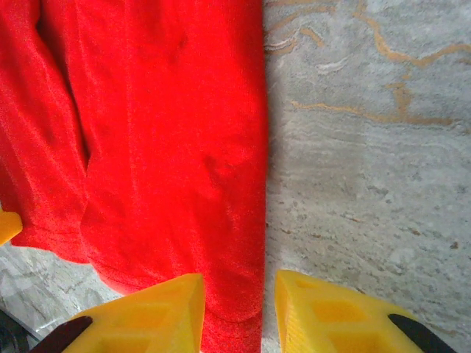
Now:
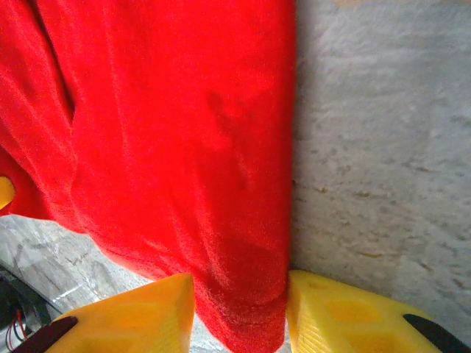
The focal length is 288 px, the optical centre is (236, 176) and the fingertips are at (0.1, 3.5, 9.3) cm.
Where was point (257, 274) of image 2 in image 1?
[239, 296]
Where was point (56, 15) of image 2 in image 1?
[84, 83]
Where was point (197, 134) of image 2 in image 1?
[195, 185]
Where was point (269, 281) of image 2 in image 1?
[249, 302]
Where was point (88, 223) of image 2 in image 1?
[93, 253]
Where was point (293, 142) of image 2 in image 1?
[266, 195]
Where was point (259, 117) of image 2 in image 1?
[243, 176]
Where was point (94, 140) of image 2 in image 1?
[106, 183]
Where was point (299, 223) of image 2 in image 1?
[271, 256]
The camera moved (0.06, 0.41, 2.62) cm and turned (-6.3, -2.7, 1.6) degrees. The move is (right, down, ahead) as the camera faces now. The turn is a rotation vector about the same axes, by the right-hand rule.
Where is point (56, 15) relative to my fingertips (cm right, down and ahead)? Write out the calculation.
Same point in image 1: (84, 83)
Lens distortion: small
With the camera's turn undone = (84, 83) rotated by (6.3, 2.7, -1.6) degrees = (92, 54)
Shift in y = 54 - 15 = 39 px
Pixels from centre = 54 - 176 = -122 px
Depth = (focal length * move down - pixels from centre * move ahead) / shift = (288 * 0.41 - (-122) * 2.62) / 39 = (118.08 - (-319.64)) / 39 = 437.72 / 39 = 11.2 cm
Right of the camera = (x - centre x) * depth / focal length = (56 - 236) * 11.2 / 288 = -7.0 cm
Down from the camera = (y - centre y) * depth / focal length = (15 - 176) * 11.2 / 288 = -6.3 cm
Offset = (right, down, depth) - fingertips = (-7.0, -6.3, 11.2) - (0.1, 3.5, 9.3) = (-7.1, -9.8, 1.9) cm
Would the fingertips close on that exact spot? no
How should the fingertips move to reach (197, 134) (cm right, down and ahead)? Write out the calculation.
Same point in image 1: (195, 185)
Lens distortion: small
With the camera's turn undone = (195, 185) rotated by (6.3, 2.7, -1.6) degrees = (209, 154)
Shift in y = 154 - 134 = 20 px
Pixels from centre = 154 - 176 = -22 px
Depth = (focal length * move down - pixels from centre * move ahead) / shift = (288 * 0.41 - (-22) * 2.62) / 20 = (118.08 - (-57.64)) / 20 = 175.72 / 20 = 8.8 cm
Right of the camera = (x - centre x) * depth / focal length = (197 - 236) * 8.8 / 288 = -1.2 cm
Down from the camera = (y - centre y) * depth / focal length = (134 - 176) * 8.8 / 288 = -1.3 cm
Offset = (right, down, depth) - fingertips = (-1.2, -1.3, 8.8) - (0.1, 3.5, 9.3) = (-1.3, -4.8, -0.5) cm
Would the fingertips close on that exact spot? no
